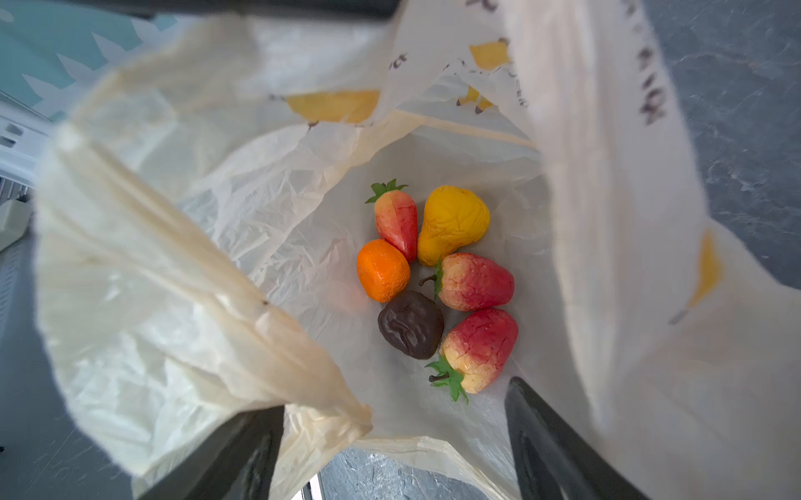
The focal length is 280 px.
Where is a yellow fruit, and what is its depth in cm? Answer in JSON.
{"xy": [457, 212], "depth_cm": 26.2}
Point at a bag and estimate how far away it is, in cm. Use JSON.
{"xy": [215, 162], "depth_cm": 6.5}
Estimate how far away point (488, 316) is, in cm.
24.8
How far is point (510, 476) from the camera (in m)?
0.226
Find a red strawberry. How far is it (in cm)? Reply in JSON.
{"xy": [396, 209], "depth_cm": 28.3}
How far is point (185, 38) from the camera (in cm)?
5.1
